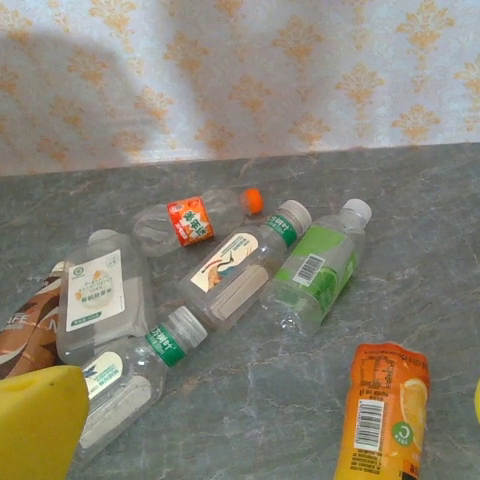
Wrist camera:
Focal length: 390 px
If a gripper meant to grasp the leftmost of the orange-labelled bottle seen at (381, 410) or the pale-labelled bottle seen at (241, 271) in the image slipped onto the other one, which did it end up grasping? the orange-labelled bottle
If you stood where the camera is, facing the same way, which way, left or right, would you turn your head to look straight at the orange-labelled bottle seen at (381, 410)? right
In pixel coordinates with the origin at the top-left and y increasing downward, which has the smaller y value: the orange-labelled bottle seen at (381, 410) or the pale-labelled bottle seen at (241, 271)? the pale-labelled bottle
